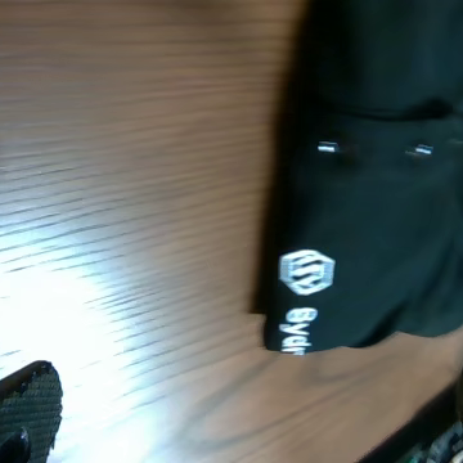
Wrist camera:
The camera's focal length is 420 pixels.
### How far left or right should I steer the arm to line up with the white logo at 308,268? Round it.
Right by 3 cm.

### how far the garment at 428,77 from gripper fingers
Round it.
15 cm.

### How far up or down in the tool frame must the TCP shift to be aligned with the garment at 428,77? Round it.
Up by 5 cm.

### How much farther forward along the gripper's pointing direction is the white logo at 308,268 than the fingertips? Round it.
9 cm.

